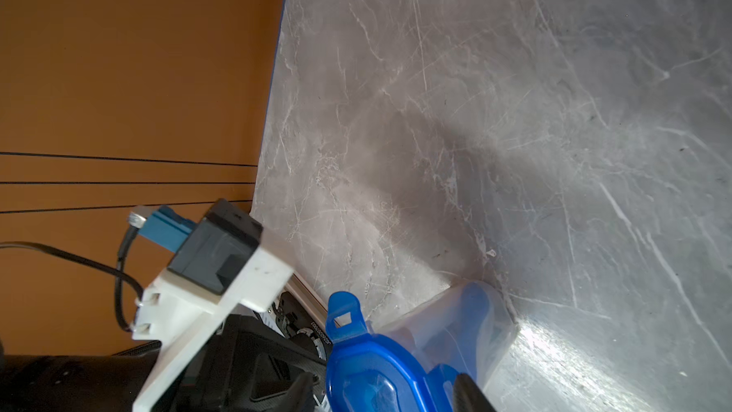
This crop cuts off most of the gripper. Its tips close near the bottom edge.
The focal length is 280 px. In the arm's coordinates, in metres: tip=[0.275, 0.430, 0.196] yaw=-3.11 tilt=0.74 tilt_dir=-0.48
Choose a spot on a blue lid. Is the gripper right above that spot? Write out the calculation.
Blue lid: at (387, 399)
Spot straight below the gripper: (517, 274)
Error right in the picture: about -0.027 m
Error up in the picture: about -0.038 m
Picture right, in the arm's axes = (cos(yaw), sin(yaw)) = (cos(-3.11), sin(-3.11)) = (-1.000, -0.032)
Picture up, in the arm's axes = (-sin(yaw), cos(yaw)) = (0.032, -1.000)
Move = error right * picture right + error up * picture up = -0.027 * (-1.000, -0.032) + (-0.038) * (0.032, -1.000) = (0.026, 0.039) m
Goal = tip + move = (0.275, 0.430) + (0.026, 0.039) = (0.301, 0.469) m
Distance to move = sqrt(0.026^2 + 0.039^2) = 0.047 m
Lined up (within 0.02 m)? 0.047 >= 0.02, so no
